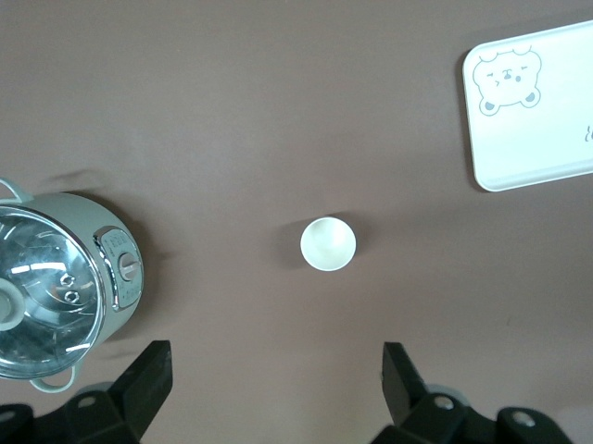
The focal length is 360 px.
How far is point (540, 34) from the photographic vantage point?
20.65 inches

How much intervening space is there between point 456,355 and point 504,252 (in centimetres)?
19.6

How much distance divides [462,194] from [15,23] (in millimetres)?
732

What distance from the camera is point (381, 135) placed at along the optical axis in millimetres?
558

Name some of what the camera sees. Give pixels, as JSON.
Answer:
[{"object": "glass lid", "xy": [56, 287]}]

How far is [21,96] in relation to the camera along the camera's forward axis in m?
0.553

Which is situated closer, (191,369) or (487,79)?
(487,79)

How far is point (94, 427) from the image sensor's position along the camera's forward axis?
9.0cm

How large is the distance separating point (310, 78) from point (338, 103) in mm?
56

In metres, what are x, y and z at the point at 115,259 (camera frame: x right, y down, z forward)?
(-0.255, 0.046, 0.496)

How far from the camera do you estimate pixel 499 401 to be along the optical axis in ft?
2.095

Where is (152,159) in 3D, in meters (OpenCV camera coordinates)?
(-0.234, -0.106, 0.569)

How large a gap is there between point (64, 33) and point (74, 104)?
0.103 meters

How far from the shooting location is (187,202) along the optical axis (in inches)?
22.86

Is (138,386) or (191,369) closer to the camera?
(138,386)

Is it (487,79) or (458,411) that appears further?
(487,79)

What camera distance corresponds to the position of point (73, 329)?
509 millimetres

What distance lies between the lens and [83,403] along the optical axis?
0.338 ft
